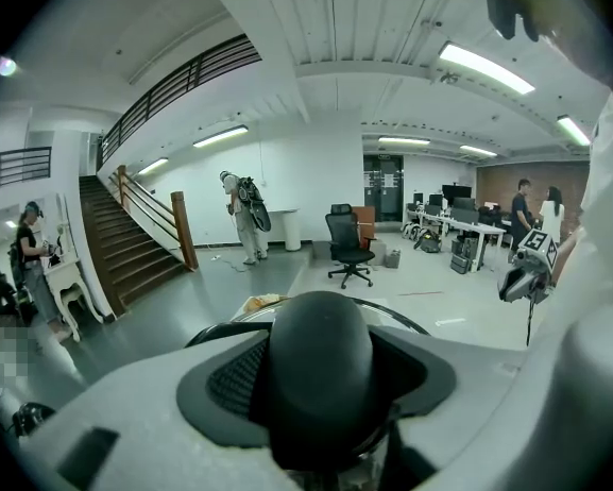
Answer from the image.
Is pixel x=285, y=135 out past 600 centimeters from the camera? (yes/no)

no

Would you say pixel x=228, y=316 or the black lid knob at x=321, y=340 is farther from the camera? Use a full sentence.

Between pixel x=228, y=316 and the black lid knob at x=321, y=340, the object deeper in the scene is pixel x=228, y=316.

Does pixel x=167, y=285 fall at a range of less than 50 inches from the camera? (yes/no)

no

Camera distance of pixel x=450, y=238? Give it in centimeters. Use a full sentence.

The camera sees pixel x=450, y=238 at a depth of 382 centimeters.

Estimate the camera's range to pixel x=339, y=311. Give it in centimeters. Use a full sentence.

The depth of pixel x=339, y=311 is 10 centimeters.

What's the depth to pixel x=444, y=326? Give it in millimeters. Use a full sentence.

The estimated depth of pixel x=444, y=326 from the camera is 1156 millimeters.

